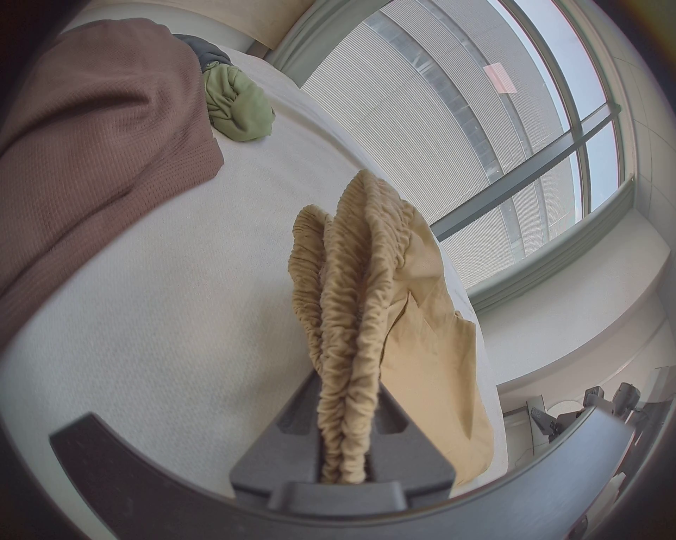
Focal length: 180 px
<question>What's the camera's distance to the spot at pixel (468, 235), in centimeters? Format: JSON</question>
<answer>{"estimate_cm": 122.4}</answer>
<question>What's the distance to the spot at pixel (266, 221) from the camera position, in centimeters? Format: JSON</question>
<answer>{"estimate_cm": 12.9}</answer>
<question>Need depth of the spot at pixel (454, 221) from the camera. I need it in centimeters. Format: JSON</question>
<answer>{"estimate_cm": 119.3}</answer>
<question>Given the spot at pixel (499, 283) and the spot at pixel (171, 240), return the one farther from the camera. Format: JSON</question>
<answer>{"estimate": "spot at pixel (499, 283)"}</answer>
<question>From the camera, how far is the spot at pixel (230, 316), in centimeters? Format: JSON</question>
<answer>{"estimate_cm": 8.1}</answer>
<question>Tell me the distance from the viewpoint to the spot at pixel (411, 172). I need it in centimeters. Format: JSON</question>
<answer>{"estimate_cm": 107.5}</answer>
